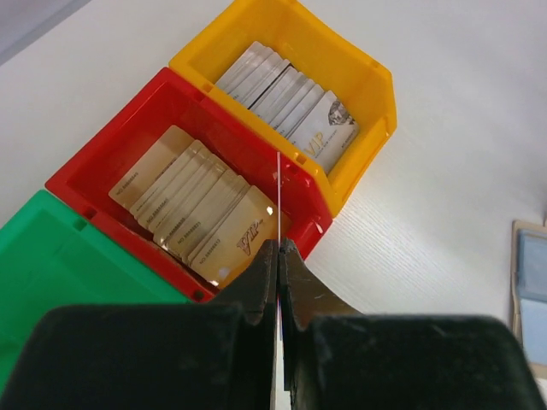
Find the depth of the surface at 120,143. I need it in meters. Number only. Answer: 0.249
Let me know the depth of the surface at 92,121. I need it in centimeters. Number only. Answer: 30.7
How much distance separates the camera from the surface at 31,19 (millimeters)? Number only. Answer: 299
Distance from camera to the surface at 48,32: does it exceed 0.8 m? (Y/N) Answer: N.
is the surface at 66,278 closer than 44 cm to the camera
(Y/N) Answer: Y.
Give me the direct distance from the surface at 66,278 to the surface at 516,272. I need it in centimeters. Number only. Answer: 43.8
